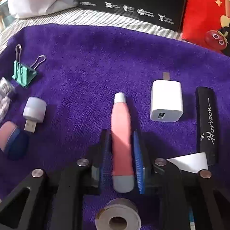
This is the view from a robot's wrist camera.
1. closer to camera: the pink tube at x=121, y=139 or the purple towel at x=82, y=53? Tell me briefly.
the pink tube
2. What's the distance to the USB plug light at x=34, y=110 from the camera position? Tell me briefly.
12.7 centimetres from the camera.
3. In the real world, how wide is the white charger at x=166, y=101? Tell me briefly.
2.6 centimetres or so.
